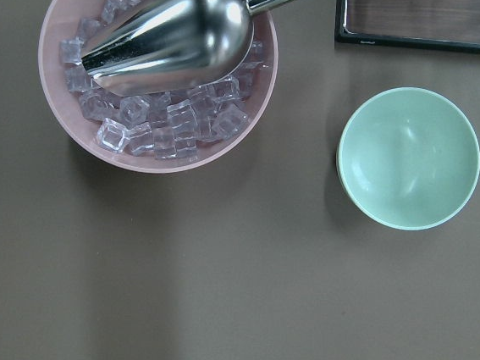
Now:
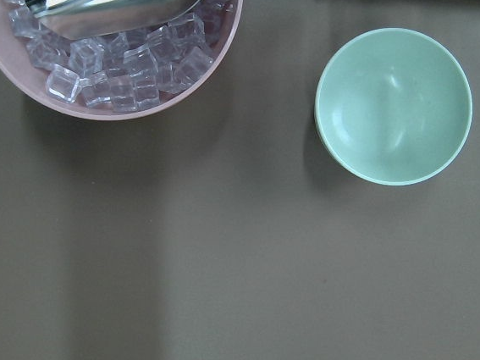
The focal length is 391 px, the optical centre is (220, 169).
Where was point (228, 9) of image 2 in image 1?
[261, 68]
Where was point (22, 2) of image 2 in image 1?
[78, 62]
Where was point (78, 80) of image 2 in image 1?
[125, 130]
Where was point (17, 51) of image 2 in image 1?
[71, 104]
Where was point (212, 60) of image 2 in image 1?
[246, 115]
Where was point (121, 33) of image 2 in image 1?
[166, 92]
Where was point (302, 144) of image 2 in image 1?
[323, 186]
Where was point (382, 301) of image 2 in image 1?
[395, 334]
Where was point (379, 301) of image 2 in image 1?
[393, 333]
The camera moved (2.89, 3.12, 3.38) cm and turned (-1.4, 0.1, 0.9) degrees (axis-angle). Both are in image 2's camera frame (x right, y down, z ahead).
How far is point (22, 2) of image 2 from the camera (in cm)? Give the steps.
Match in image 1: (78, 62)
Lens distortion: small
Without the rotation = (78, 62) rotated by (1.4, -0.1, -0.9) degrees = (74, 54)
Parallax in x = 74 - 22 = 52 px
Pixels from centre = 74 - 220 = -146 px
Depth = (focal length · move right - pixels from centre · move ahead) / parallax = (391 · 2.89 - (-146) · 3.38) / 52 = (1129.99 - (-493.48)) / 52 = 1623.47 / 52 = 31.2 cm
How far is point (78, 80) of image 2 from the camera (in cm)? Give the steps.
Match in image 1: (125, 130)
Lens distortion: small
Without the rotation = (125, 130) rotated by (1.4, -0.1, -0.9) degrees = (123, 122)
Parallax in x = 123 - 78 = 45 px
Pixels from centre = 123 - 220 = -97 px
Depth = (focal length · move right - pixels from centre · move ahead) / parallax = (391 · 2.89 - (-97) · 3.38) / 45 = (1129.99 - (-327.86)) / 45 = 1457.85 / 45 = 32.4 cm
